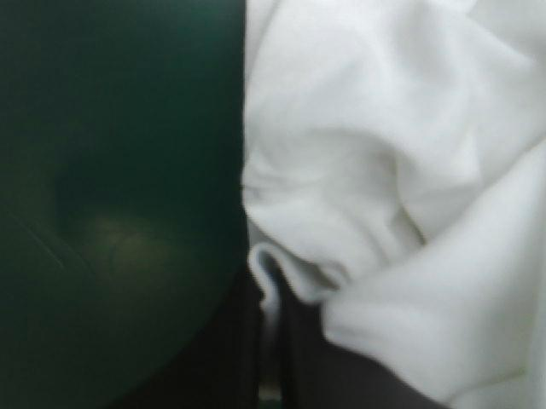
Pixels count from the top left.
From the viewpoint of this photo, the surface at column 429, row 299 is 3.5 inches away.
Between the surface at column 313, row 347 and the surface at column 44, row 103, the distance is 3.2 inches.
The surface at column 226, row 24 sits 3.8 inches from the camera.
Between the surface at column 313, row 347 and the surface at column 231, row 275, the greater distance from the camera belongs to the surface at column 231, row 275.
